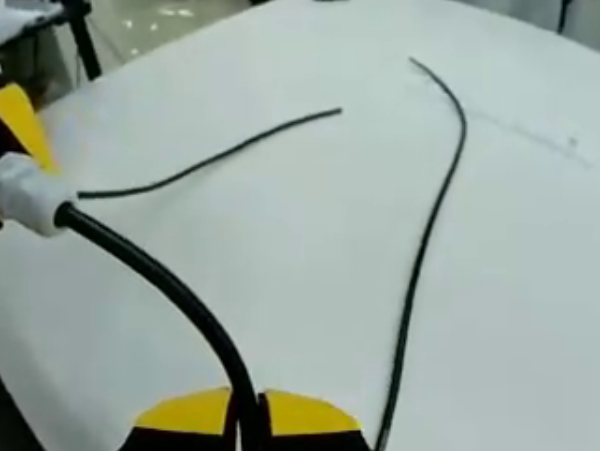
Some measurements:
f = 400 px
<question>How distant is the point at (161, 60) from the point at (423, 347) in cm? Format: JSON</question>
<answer>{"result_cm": 61.7}</answer>
<question>How far away from the viewer does the point at (342, 135) sit in cm? Format: JSON</question>
<answer>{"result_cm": 44.4}</answer>
<question>Depth difference? the point at (161, 60) vs. the point at (264, 251). (in cm) Format: JSON</question>
<answer>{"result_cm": 29.8}</answer>
<question>what depth is the point at (66, 171) at
(in cm) Format: JSON</question>
<answer>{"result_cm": 40.7}</answer>
<question>Taking depth into account, what's the distance between the point at (264, 251) and the point at (79, 105) in cm? Format: JSON</question>
<answer>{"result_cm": 41.9}</answer>
<question>So is the point at (423, 347) further from the camera than 10 centimeters, would you say? Format: JSON</question>
<answer>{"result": true}</answer>
<question>Which is nearer to the camera, would you say: the point at (357, 360) or the point at (79, 105)? Format: JSON</question>
<answer>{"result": "point at (357, 360)"}</answer>
